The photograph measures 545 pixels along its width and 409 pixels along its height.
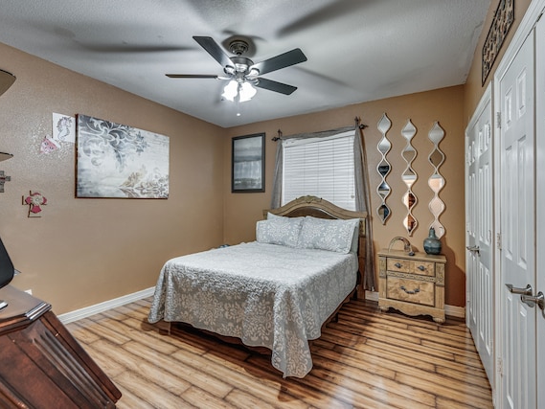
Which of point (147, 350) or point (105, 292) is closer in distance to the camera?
point (147, 350)

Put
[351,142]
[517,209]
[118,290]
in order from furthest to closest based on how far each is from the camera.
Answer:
[351,142], [118,290], [517,209]

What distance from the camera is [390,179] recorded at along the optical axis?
3.69 metres

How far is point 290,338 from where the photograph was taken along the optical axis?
204cm

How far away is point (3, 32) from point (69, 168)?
4.05ft

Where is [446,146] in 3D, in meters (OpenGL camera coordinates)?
(2.03, 0.68, -3.39)

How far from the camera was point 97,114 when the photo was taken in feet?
10.2

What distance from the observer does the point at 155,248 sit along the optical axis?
3829 mm

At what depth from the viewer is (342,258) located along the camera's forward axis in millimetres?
3110

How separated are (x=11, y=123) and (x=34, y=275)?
1429 mm

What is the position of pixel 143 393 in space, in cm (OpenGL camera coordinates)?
(-88, -128, -186)

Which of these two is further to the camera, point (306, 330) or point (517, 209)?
point (306, 330)

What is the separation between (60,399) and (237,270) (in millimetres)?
1889

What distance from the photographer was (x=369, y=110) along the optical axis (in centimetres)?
384

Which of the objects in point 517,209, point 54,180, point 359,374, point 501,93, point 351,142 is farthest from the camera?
point 351,142

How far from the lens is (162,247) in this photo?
392cm

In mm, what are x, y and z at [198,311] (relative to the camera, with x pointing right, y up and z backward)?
(-672, -973, -2520)

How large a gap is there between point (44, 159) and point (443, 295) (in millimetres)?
4305

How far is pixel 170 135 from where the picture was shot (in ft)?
13.1

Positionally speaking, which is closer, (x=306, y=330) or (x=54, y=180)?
(x=306, y=330)

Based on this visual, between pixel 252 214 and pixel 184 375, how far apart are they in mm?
2953

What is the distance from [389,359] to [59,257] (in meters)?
3.25

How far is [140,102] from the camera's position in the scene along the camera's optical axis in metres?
3.58
